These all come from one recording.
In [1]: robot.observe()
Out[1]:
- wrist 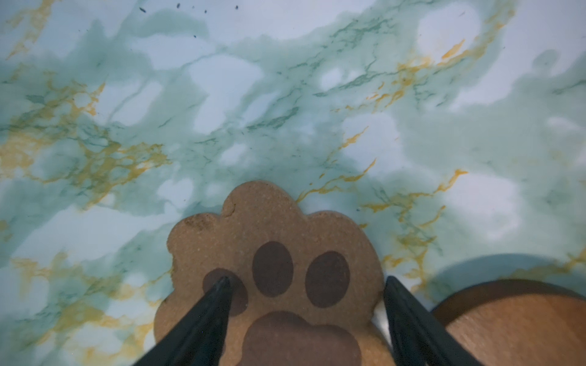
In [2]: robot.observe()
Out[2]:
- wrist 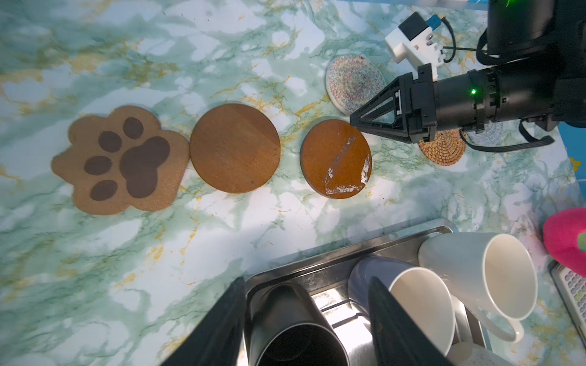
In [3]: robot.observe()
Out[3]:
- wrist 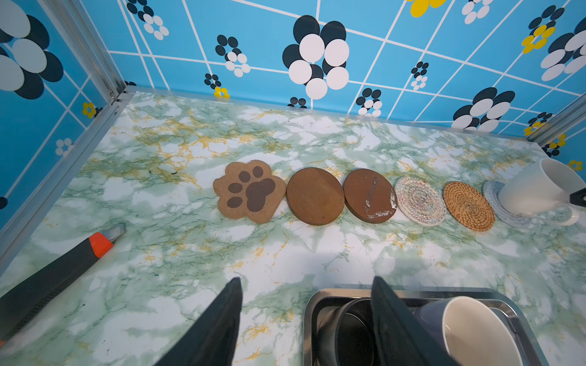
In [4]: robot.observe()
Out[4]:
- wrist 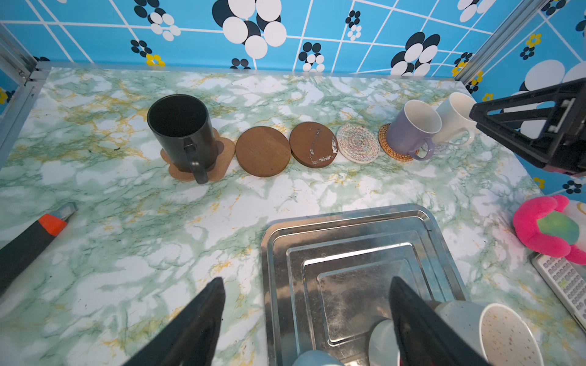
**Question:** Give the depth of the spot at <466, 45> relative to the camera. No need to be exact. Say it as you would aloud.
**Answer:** six hundred fifty-four millimetres

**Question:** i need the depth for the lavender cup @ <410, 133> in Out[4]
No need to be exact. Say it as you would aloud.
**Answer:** four hundred thirty millimetres

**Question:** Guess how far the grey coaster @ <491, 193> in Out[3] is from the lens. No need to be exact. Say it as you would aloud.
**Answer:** four hundred sixty-four millimetres

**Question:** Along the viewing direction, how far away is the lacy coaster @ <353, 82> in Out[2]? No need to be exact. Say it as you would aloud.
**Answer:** three hundred twenty-eight millimetres

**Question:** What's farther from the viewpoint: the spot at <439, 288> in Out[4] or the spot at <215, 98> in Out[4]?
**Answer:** the spot at <215, 98> in Out[4]

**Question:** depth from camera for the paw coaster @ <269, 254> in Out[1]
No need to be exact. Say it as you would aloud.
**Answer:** ninety-eight millimetres

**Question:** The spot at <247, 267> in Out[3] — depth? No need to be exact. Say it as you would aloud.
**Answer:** three hundred three millimetres

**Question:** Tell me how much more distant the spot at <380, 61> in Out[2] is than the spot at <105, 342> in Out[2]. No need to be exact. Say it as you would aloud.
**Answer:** one hundred fifty-six millimetres

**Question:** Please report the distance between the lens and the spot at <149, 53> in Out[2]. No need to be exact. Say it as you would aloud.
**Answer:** two hundred sixty-one millimetres

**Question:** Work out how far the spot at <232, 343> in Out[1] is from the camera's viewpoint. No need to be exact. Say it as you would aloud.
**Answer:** one hundred millimetres

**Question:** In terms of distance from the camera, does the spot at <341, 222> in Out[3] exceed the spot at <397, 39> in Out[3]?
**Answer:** no

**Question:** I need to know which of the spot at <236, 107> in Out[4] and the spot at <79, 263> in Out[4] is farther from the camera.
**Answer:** the spot at <236, 107> in Out[4]

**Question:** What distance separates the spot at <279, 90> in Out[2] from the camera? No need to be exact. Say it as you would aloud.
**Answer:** two hundred ninety-nine millimetres

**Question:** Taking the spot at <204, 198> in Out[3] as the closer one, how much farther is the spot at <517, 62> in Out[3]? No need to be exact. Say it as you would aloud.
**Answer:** one hundred thirty-seven millimetres

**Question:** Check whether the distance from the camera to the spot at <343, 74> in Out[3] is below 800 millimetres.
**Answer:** yes

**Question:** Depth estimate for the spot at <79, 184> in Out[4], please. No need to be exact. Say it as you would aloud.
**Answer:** three hundred twenty-nine millimetres

